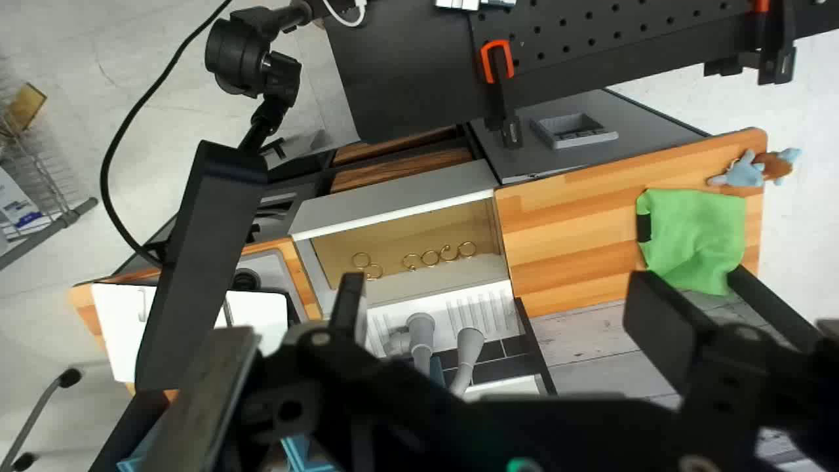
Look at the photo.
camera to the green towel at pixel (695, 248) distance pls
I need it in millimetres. Approximately 819 millimetres.
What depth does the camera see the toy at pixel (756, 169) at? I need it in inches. Approximately 28.6 inches.
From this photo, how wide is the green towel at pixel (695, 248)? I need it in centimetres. Approximately 18.0 centimetres.
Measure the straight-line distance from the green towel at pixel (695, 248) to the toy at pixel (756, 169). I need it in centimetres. Approximately 15.7 centimetres.
